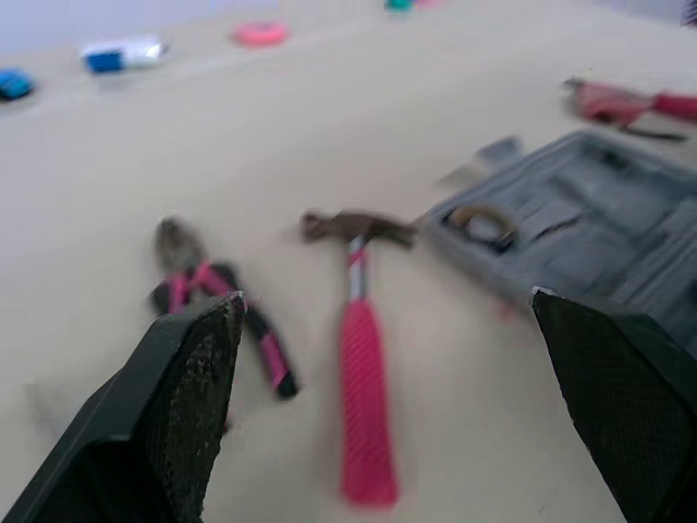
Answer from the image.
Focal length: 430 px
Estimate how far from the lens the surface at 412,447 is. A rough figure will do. About 18 cm
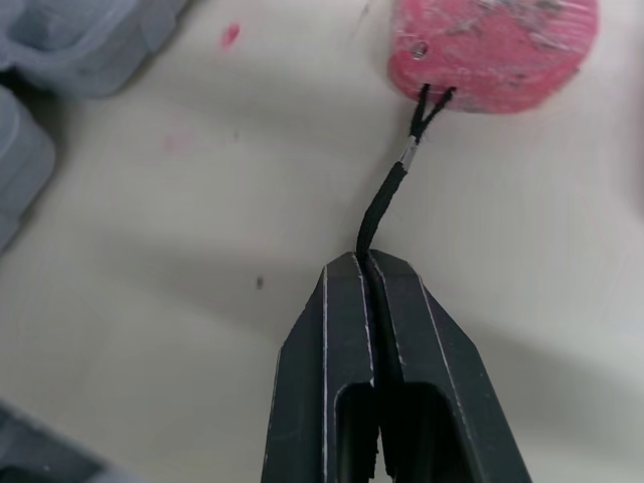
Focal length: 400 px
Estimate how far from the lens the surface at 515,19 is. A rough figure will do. About 11 cm
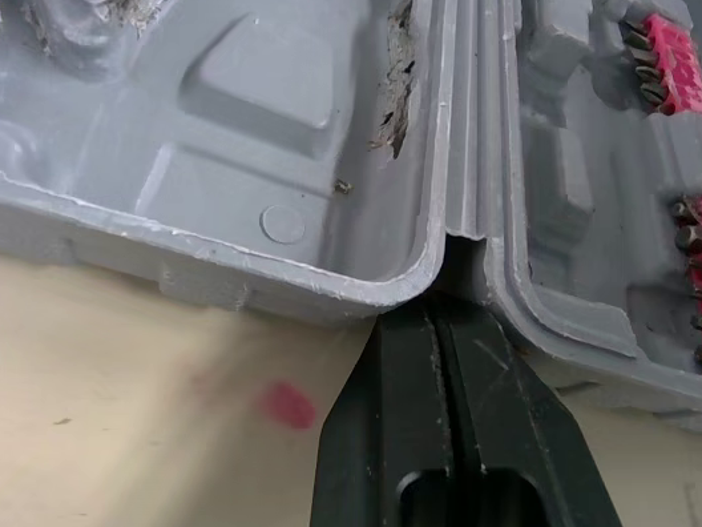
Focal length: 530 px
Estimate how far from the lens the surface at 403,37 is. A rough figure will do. About 11 cm
